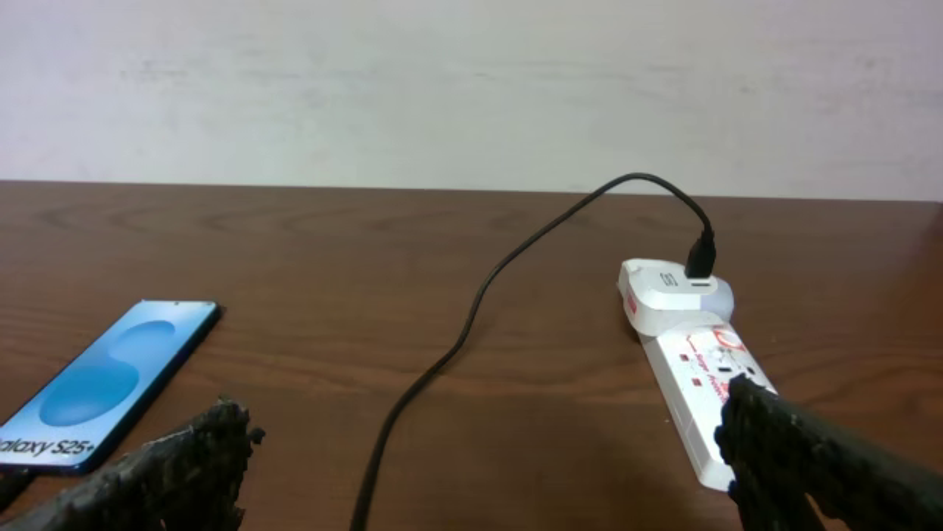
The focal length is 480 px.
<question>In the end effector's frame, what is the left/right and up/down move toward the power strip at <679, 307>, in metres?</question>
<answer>Right 0.143 metres, down 0.090 metres</answer>
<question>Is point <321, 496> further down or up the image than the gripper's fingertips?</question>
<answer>Down</answer>
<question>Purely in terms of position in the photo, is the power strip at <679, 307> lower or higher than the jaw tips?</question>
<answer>Higher</answer>
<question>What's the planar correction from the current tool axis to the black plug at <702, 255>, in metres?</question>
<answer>Right 0.161 metres, down 0.060 metres</answer>
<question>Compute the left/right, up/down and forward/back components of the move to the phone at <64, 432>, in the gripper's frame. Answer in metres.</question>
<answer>Left 0.241 metres, down 0.137 metres, forward 0.141 metres</answer>
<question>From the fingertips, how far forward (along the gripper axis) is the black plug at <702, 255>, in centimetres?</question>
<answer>~23.1 centimetres</answer>
